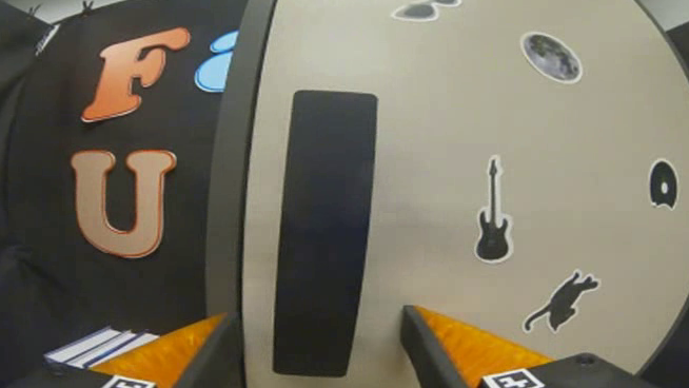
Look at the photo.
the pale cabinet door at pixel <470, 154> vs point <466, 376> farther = The pale cabinet door at pixel <470, 154>
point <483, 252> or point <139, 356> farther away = Point <483, 252>
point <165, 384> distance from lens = 3.2 inches
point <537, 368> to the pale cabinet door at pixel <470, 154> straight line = 4.8 inches
